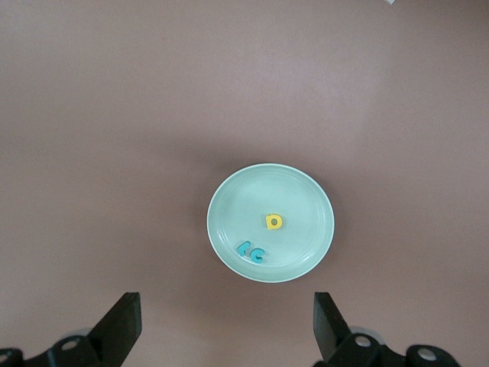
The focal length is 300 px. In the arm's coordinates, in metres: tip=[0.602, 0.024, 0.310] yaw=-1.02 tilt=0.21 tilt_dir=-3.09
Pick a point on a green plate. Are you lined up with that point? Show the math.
Green plate: pixel (251, 199)
Where the gripper would land: (260, 174)
Offset right in the picture ≈ -0.014 m
Offset up in the picture ≈ -0.043 m
Picture right, in the arm's axes = (cos(yaw), sin(yaw)) = (cos(-1.02), sin(-1.02)) = (0.523, -0.852)
Picture up, in the arm's axes = (-sin(yaw), cos(yaw)) = (0.852, 0.523)
Move = offset right × picture right + offset up × picture up = -0.014 × (0.523, -0.852) + (-0.043) × (0.852, 0.523) = (-0.044, -0.011) m
Goal = tip + move = (0.602, 0.024) + (-0.044, -0.011) = (0.558, 0.013) m
Length of the move = √((-0.044)² + (-0.011)²) = 0.045 m
Lined up (within 0.02 m)? 0.045 ≥ 0.02, so no
